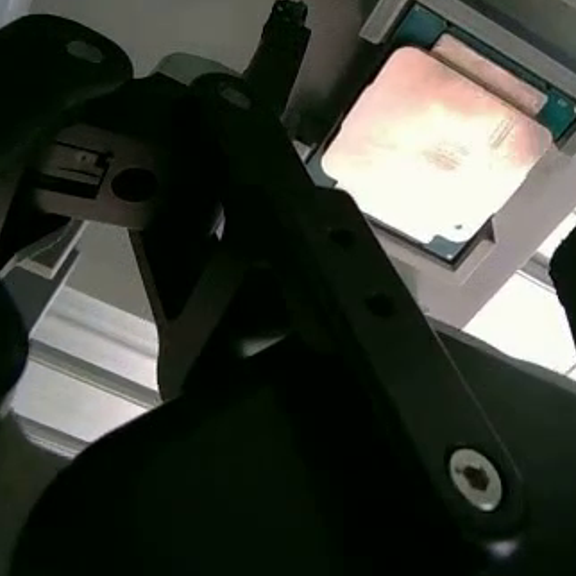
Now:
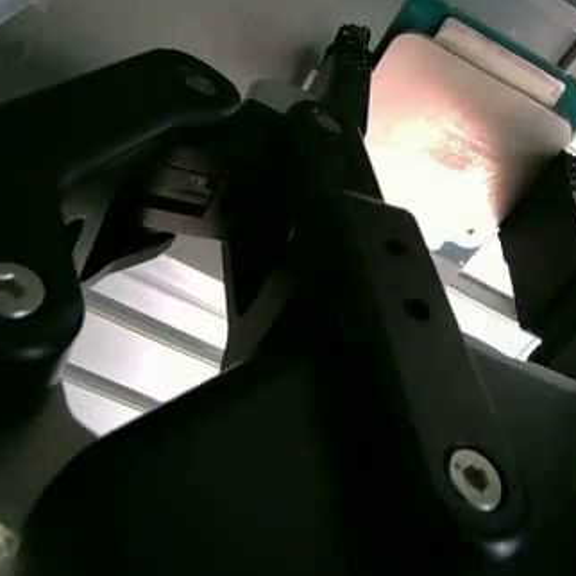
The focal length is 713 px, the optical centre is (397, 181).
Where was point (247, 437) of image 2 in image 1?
on the gripper
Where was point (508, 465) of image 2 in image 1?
on the gripper
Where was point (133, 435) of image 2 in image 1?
on the gripper
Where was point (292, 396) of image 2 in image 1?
on the gripper
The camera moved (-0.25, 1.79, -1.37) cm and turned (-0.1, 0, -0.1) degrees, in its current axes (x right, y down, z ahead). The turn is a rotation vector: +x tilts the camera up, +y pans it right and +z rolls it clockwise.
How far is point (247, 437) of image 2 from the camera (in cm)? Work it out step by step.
In image 1: it moves with the camera, so can't triangulate
Depth: about 6.5 cm
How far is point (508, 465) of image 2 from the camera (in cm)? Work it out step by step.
In image 1: it moves with the camera, so can't triangulate
Depth: about 6.5 cm
